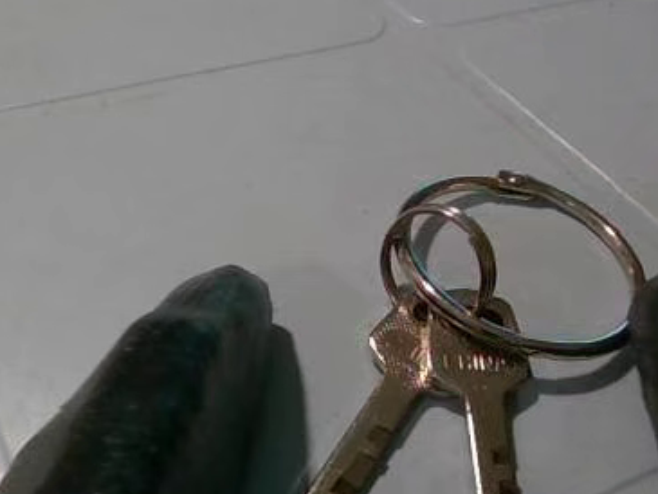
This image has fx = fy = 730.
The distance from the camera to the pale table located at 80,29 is 16.7 centimeters.
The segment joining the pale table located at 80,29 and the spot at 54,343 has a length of 8.7 centimeters.
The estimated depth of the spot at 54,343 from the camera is 10.9 centimeters.
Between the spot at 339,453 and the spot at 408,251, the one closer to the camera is the spot at 339,453.
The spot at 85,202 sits 13.0 centimeters from the camera.
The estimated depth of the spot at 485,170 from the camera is 13.8 centimeters.
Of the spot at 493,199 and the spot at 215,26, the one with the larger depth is the spot at 215,26.
